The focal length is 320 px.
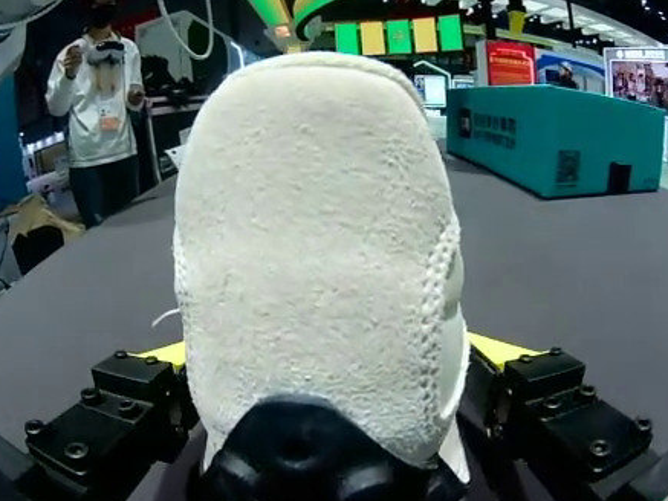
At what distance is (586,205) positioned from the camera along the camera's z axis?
30.8 cm

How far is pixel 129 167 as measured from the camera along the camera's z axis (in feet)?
3.881

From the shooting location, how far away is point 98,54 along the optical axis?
0.878m

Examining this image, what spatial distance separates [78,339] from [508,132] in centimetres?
53.5

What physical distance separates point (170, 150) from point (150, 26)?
3559mm

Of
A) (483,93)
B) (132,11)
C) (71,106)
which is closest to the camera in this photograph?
(483,93)

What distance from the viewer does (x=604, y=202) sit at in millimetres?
312

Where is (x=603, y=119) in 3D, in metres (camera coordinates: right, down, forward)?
(0.350, -0.160, 0.286)

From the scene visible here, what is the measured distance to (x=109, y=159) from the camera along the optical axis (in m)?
1.064

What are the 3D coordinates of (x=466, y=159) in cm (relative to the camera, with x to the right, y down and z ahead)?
(25.1, -16.8, 55.8)

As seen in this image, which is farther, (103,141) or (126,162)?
(126,162)

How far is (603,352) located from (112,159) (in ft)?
4.875

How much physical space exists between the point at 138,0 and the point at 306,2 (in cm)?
374.6

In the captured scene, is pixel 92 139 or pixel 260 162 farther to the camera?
pixel 92 139

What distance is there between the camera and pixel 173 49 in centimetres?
368.4

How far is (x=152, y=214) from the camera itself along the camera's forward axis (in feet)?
1.331

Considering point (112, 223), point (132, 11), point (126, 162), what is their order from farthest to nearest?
point (132, 11), point (126, 162), point (112, 223)

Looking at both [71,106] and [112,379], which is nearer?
[112,379]

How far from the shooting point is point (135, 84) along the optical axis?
3.560ft

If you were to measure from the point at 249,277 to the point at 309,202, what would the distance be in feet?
0.057

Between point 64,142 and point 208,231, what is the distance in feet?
4.878

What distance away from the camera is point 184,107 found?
198.8 centimetres

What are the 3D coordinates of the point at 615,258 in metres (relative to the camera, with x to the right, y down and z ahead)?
(0.235, 0.014, 0.196)
